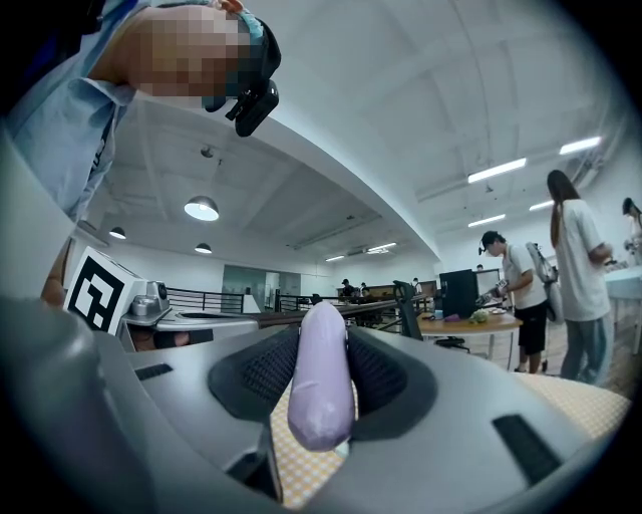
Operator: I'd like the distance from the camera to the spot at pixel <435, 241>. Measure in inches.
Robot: Around 173.9 inches
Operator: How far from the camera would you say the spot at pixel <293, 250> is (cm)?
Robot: Around 707.0 centimetres
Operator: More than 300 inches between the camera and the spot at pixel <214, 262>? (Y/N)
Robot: N
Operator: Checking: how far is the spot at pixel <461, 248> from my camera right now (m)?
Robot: Around 4.076 metres
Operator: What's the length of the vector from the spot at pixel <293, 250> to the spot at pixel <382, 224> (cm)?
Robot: Around 413.7 centimetres
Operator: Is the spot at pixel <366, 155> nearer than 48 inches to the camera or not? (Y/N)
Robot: N
